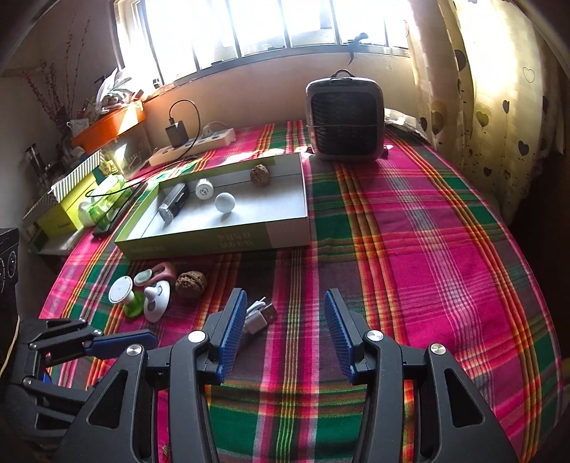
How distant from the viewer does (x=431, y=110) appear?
0.308 meters

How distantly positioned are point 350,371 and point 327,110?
0.307 metres

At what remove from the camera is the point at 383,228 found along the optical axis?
0.694ft

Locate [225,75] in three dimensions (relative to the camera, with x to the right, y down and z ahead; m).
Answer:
(-0.167, -0.472, 0.487)

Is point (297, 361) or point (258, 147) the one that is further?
point (258, 147)

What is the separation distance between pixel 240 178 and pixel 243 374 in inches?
10.45

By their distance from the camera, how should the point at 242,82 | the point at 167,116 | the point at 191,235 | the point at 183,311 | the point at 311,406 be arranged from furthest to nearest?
the point at 167,116, the point at 242,82, the point at 191,235, the point at 183,311, the point at 311,406

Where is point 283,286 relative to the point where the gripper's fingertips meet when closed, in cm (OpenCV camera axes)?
(-0.1, 0.5, 5.6)

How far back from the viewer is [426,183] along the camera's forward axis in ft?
0.839

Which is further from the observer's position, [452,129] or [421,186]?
[452,129]

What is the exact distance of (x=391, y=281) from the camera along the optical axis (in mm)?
167

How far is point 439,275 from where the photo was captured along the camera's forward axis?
0.159 m

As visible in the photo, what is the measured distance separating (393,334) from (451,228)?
146 mm

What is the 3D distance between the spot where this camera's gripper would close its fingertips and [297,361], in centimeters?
5.1

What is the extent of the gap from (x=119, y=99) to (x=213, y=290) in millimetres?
639

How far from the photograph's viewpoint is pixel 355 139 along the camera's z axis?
0.281 m

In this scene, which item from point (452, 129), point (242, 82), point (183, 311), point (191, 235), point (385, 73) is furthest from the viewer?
point (242, 82)

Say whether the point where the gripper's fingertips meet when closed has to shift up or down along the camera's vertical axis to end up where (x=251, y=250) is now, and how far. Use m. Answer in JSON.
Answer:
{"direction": "up", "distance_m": 0.025}

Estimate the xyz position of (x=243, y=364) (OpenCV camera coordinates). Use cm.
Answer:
(-2.9, 9.3, 14.1)

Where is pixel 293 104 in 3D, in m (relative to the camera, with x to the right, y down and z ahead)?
(0.030, -0.379, 0.534)

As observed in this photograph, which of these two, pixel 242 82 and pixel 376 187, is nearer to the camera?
pixel 376 187

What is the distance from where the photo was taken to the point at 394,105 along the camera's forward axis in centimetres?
47.9

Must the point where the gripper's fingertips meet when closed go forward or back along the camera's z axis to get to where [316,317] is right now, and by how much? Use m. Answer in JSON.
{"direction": "forward", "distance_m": 0.030}

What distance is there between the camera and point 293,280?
18.8 centimetres

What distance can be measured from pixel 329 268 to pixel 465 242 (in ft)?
0.512

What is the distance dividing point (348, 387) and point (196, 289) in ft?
0.473

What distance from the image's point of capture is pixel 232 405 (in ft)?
0.386
